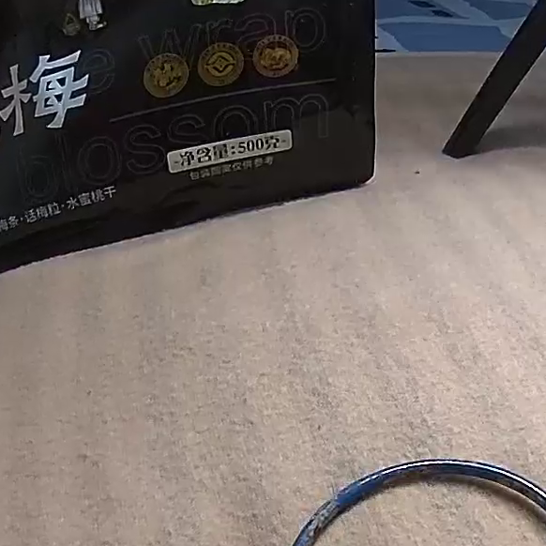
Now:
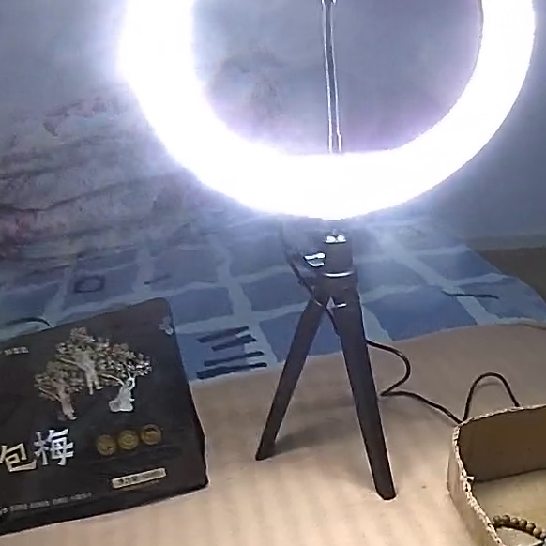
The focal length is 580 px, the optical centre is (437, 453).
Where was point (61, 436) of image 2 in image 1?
[64, 67]
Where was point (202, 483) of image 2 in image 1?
[360, 178]
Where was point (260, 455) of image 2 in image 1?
[454, 150]
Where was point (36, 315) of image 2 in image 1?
hidden
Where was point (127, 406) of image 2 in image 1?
out of view
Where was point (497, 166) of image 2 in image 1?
out of view
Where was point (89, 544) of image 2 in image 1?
[103, 292]
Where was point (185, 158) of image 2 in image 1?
out of view
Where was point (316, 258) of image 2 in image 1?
out of view
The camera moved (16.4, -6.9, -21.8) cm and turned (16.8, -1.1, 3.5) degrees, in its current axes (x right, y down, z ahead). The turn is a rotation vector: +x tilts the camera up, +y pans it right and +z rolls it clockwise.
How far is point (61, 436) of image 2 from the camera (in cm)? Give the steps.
Match in image 1: (64, 67)
Lens distortion: too large to triangulate
Depth by eye ~ 38.9 cm
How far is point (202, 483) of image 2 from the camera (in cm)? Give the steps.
Match in image 1: (360, 178)
Lens distortion: too large to triangulate
Depth by eye ~ 45.0 cm
